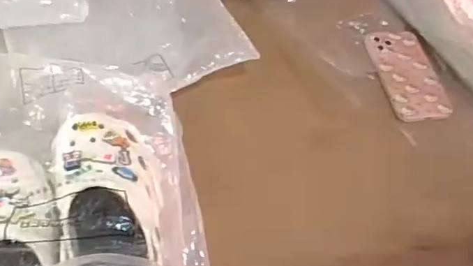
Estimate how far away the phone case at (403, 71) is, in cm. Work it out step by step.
Edge pixels: (388, 31), (428, 120)
Real size ≈ 14.3 cm
Apparent size = √((428 − 388)² + (120 − 31)²) = 98 px
Focal length ≈ 450 px
Distance = focal length × real size ÷ apparent size = 450 × 14.3 ÷ 98 = 65.7 cm
